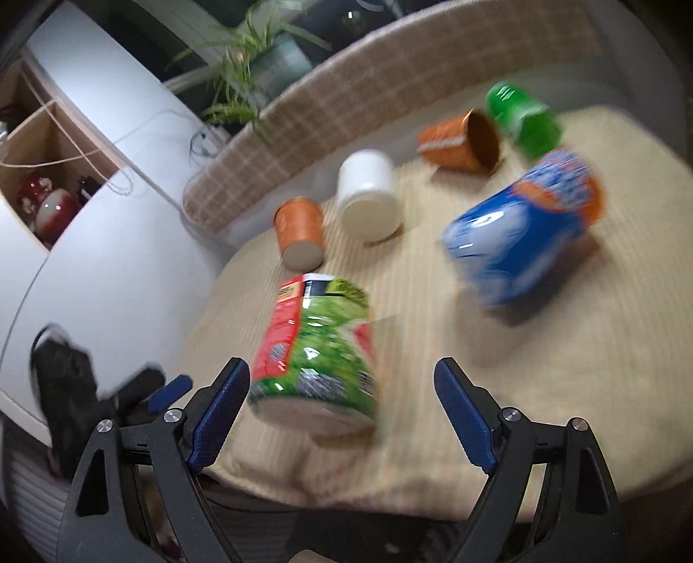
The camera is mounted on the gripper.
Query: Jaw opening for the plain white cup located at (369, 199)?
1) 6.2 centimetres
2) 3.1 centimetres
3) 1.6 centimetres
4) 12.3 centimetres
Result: 1) 6.2 centimetres
